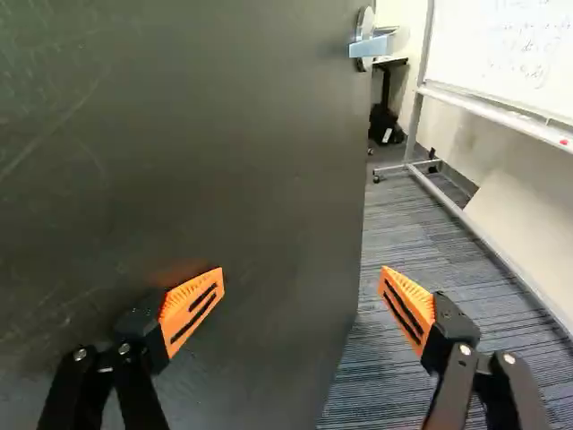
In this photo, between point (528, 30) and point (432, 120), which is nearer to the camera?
point (528, 30)

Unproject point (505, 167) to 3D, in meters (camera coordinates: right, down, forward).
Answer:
(1.074, -0.290, 1.061)

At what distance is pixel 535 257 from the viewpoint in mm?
915

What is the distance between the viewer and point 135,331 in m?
0.105

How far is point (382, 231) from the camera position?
4.563 ft

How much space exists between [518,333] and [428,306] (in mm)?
1170

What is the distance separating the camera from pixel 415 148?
214.2 centimetres

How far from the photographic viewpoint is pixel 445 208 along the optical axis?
146.3cm

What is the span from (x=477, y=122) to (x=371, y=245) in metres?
1.059

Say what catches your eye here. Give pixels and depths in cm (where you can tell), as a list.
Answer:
- wheeled whiteboard [501, 112]: 86.0 cm
- metal lever handle [372, 45]

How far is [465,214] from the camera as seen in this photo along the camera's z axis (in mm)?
1262

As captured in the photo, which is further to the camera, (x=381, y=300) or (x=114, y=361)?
(x=381, y=300)

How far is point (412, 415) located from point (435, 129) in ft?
6.528

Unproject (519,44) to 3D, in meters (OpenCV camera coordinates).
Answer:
(0.836, -0.666, 0.742)

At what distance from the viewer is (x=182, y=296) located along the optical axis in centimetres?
13.8

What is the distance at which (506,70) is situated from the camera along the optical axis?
0.820 metres

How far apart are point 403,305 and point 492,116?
1.166 metres

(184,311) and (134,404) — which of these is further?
(184,311)
